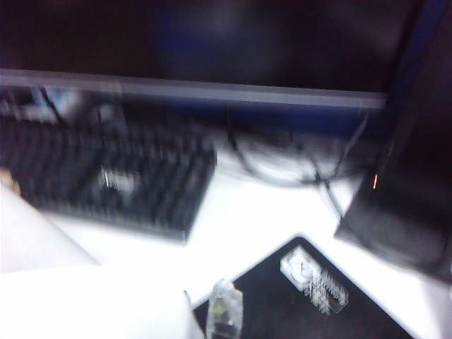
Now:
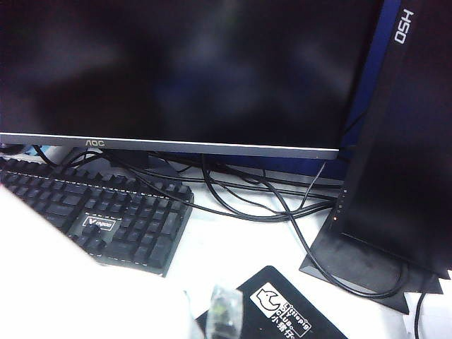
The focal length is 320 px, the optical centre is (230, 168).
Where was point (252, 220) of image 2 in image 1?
[281, 185]
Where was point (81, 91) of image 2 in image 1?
[96, 26]
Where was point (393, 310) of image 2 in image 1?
[438, 281]
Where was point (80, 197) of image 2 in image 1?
[94, 152]
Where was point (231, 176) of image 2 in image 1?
[257, 137]
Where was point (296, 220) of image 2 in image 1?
[330, 185]
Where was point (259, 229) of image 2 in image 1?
[288, 194]
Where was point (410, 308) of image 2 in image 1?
out of view
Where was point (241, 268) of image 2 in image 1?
[269, 233]
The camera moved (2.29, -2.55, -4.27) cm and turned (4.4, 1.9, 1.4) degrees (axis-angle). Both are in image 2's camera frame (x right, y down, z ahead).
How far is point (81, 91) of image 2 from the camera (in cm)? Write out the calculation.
In image 1: (96, 26)
Lens distortion: small
Without the rotation = (96, 26) rotated by (-4.4, -1.9, -1.4) degrees = (85, 56)
Disparity in y = 56 - 91 = -35 px
Pixels from centre = 56 - 168 = -112 px
Depth = (focal length · move down - pixels from centre · move ahead) / disparity = (320 · (-2.55) - (-112) · (-4.27)) / (-35) = (-816 - 478.24) / (-35) = -1294.24 / (-35) = 37.0 cm
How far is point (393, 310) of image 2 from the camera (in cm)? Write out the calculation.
In image 1: (438, 281)
Lens distortion: small
Without the rotation = (438, 281) rotated by (-4.4, -1.9, -1.4) degrees = (432, 302)
Disparity in x = 432 - 393 = 39 px
Pixels from centre = 432 - 230 = 202 px
Depth = (focal length · move right - pixels from centre · move ahead) / disparity = (320 · 2.29 - 202 · (-4.27)) / 39 = (732.8 - (-862.54)) / 39 = 1595.34 / 39 = 40.9 cm
